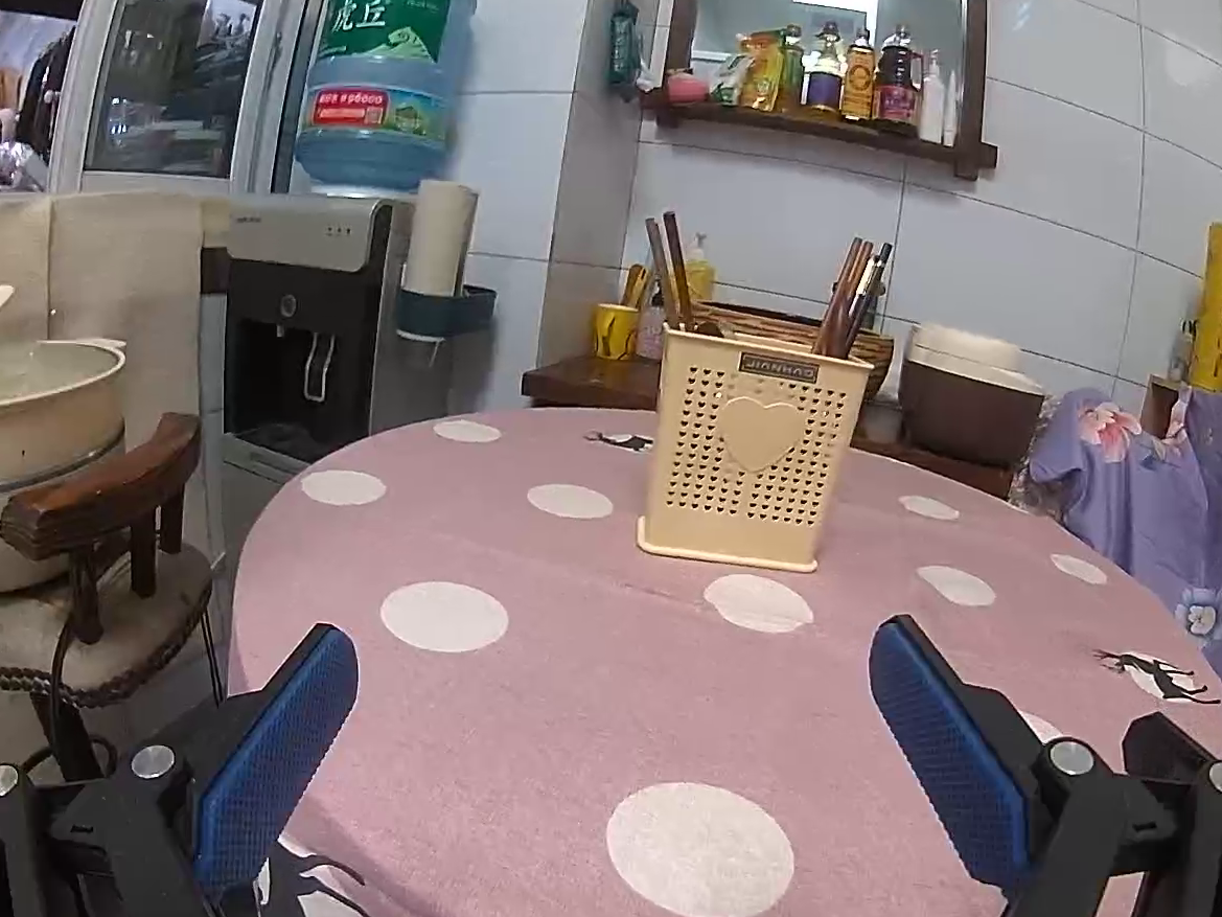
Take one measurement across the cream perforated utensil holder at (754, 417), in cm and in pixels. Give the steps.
Real size ≈ 12.7 cm
Opposite edges: (656, 439), (838, 464)
Size in pixels = √((838 − 656)² + (464 − 439)²) = 184 px
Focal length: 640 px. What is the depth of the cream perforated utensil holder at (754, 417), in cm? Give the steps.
Distance = focal length × real size ÷ size in pixels = 640 × 12.7 ÷ 184 = 44.2 cm
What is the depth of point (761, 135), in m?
1.25
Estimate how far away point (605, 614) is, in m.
0.36
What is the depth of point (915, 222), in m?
1.19
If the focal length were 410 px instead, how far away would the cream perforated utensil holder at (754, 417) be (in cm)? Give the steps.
Distance = focal length × real size ÷ size in pixels = 410 × 12.7 ÷ 184 = 28.3 cm
